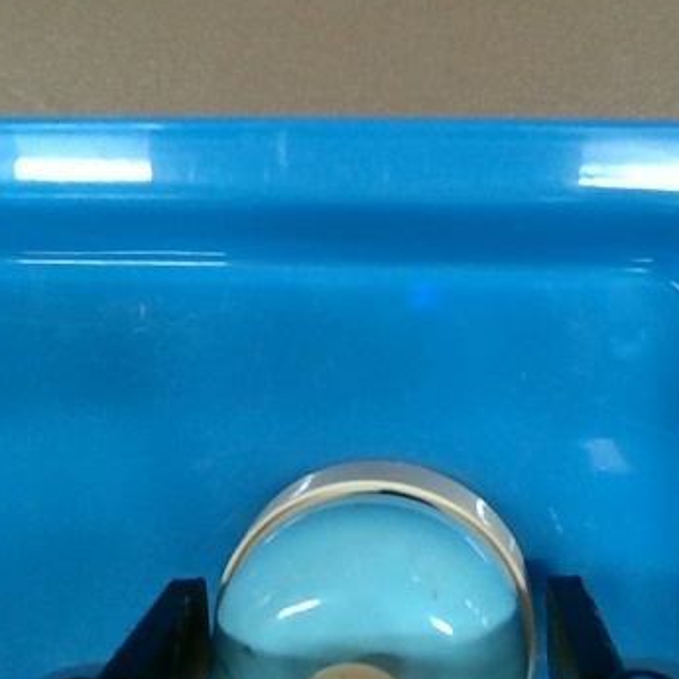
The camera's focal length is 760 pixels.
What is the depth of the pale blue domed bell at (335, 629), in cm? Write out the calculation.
Physical span ≈ 5.7 cm
Opposite edges: (215, 629), (534, 629)
Apparent span = 534 − 215 = 319 px
Distance from the camera = focal length × physical span ÷ apparent span = 760 × 5.7 ÷ 319 = 13.6 cm
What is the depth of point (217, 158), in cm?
12.3
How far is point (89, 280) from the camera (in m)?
0.157
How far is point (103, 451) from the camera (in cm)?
16.1
